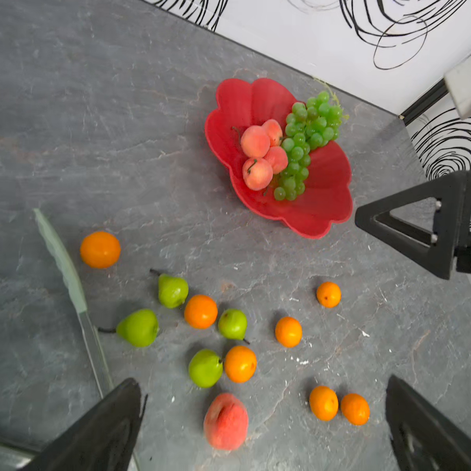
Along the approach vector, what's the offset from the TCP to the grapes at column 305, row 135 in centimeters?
Approximately 39.7 cm
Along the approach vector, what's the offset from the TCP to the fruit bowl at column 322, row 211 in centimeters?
Approximately 32.3 cm
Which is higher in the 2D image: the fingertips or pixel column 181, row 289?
Pixel column 181, row 289
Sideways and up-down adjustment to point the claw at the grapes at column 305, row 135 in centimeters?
7.0 cm to the right, 3.3 cm up
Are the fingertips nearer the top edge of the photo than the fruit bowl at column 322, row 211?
No
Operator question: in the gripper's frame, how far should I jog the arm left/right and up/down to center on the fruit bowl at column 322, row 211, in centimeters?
9.1 cm to the right, 6.4 cm down
